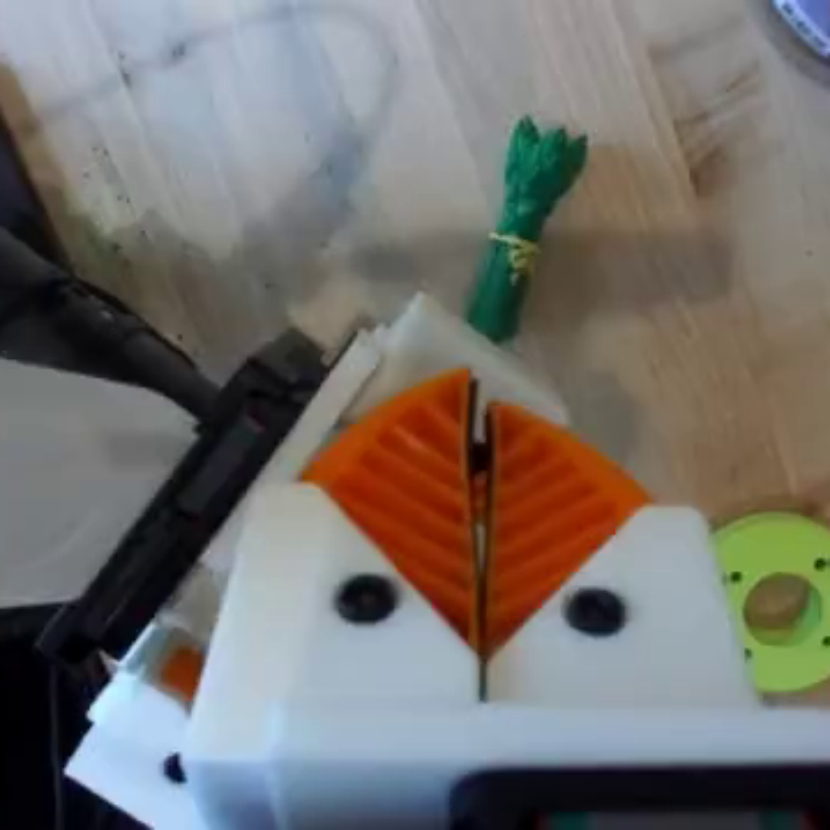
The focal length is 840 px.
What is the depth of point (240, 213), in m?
0.398
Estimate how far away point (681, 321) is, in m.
0.402
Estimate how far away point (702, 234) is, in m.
0.396
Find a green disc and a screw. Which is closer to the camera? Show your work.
Green disc: at (780, 549), depth ≈ 40.2 cm
Screw: at (584, 612), depth ≈ 13.7 cm
Depths: 13.7 < 40.2
Answer: screw
